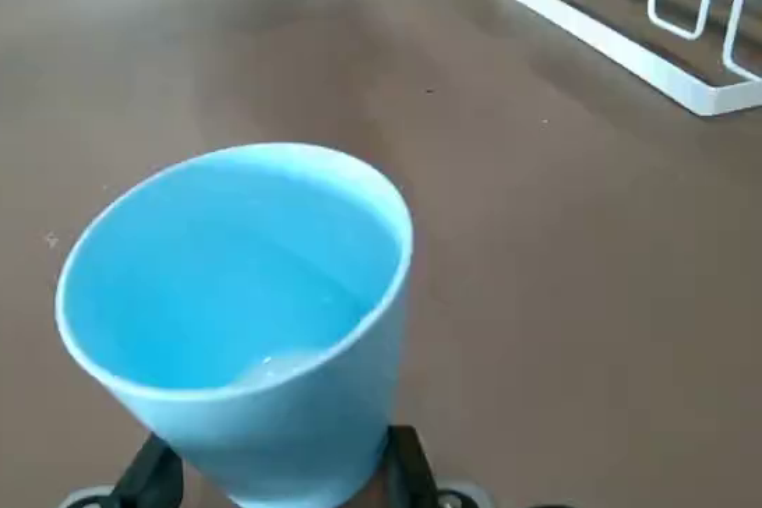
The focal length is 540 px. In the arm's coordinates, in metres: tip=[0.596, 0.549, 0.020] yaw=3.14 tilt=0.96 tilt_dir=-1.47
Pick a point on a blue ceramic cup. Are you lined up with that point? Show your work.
Blue ceramic cup: at (275, 323)
Where the gripper would land, going straight down: (295, 465)
Gap right in the picture ≈ 0.001 m
Gap up in the picture ≈ 0.023 m
Picture right, in the arm's axes = (cos(yaw), sin(yaw)) = (cos(3.14), sin(3.14)) = (-1.000, 0.002)
Picture up, in the arm's axes = (-sin(yaw), cos(yaw)) = (-0.002, -1.000)
Move = gap right * picture right + gap up * picture up = 0.001 * (-1.000, 0.002) + 0.023 * (-0.002, -1.000) = (-0.001, -0.023) m
Target = tip + move = (0.596, 0.549) + (-0.001, -0.023) = (0.595, 0.526) m
Length of the move = sqrt((-0.001)^2 + (-0.023)^2) = 0.023 m
Lined up (within 0.02 m)? 0.023 >= 0.02, so no
